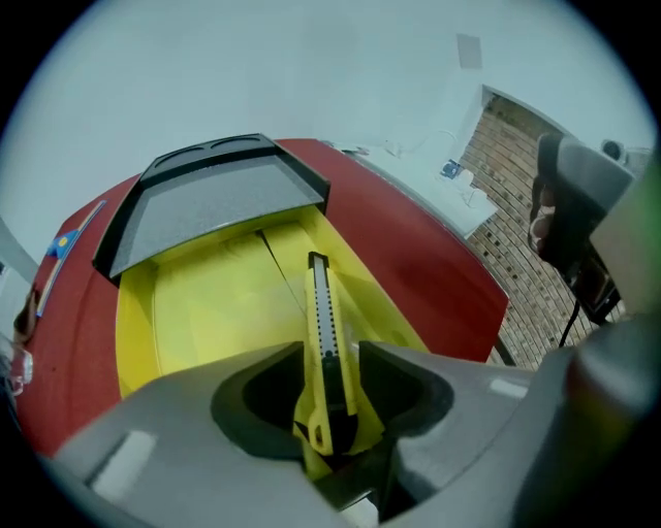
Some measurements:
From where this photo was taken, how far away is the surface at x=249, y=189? From the lens, the surface at x=249, y=189 is about 137 mm away.
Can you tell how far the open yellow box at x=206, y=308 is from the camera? The z-distance from the camera to the open yellow box at x=206, y=308 is 111 mm.
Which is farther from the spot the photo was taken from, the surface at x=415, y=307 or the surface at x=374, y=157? Between the surface at x=415, y=307 and the surface at x=374, y=157, the more distant from the lens is the surface at x=374, y=157.
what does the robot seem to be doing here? it looks like the gripper is working at an open box on a red table.
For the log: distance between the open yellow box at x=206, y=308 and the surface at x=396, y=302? From the open yellow box at x=206, y=308 to the surface at x=396, y=302 it is 188 mm.
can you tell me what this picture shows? it's a fisheye view over a grey gripper with a yellow and black part in the middle, facing an open yellow box on a red table, with a pale wall behind and a brick-patterned area to the right.
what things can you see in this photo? there's an open yellow box with a dark-framed grey lid, a red table, a yellow and black gripper part, a blue and white strip-like object, a white table, a pale wall and a brick-patterned area.
